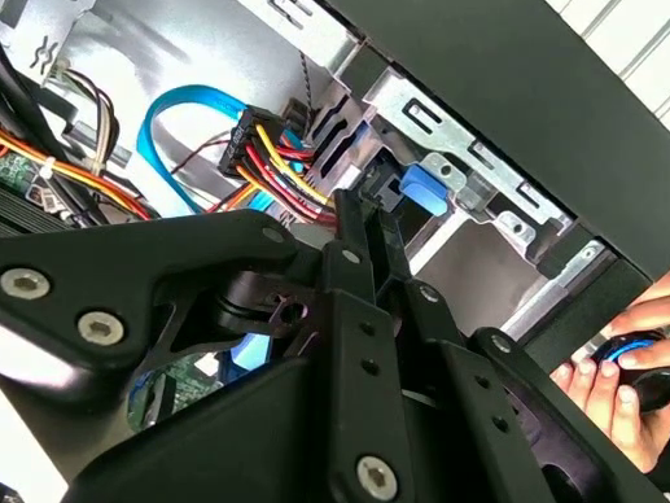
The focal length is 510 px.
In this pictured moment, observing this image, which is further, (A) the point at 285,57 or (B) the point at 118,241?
(A) the point at 285,57

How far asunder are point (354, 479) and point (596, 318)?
0.153 meters

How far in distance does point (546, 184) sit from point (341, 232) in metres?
0.069

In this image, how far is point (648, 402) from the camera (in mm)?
391

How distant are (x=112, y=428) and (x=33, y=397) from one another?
0.011 m

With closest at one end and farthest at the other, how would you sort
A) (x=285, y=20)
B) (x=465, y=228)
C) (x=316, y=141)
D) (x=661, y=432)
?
(x=285, y=20) < (x=316, y=141) < (x=465, y=228) < (x=661, y=432)

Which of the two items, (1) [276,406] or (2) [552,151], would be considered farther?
(2) [552,151]

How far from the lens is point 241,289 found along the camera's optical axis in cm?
11.0

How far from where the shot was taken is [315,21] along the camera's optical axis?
0.445 ft

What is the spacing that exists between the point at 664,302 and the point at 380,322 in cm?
36.4

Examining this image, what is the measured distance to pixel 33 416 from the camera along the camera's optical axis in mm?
64

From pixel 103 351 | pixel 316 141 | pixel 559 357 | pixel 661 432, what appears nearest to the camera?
pixel 103 351

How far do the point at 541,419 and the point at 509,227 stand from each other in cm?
9.0

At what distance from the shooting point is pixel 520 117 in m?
0.149

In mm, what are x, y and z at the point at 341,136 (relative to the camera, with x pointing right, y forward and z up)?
(3, 219, 49)

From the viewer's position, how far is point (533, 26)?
138 millimetres

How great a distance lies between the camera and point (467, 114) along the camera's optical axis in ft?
0.481

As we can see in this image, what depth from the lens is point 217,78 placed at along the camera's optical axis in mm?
299

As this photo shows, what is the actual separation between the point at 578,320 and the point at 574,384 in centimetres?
26.8

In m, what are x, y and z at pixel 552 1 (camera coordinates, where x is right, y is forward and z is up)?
(0.127, 0.303, 0.146)

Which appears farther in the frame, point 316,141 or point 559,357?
point 316,141

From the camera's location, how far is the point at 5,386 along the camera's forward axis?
0.065 meters

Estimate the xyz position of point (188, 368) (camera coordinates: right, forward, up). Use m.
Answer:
(-0.107, 0.370, -0.086)
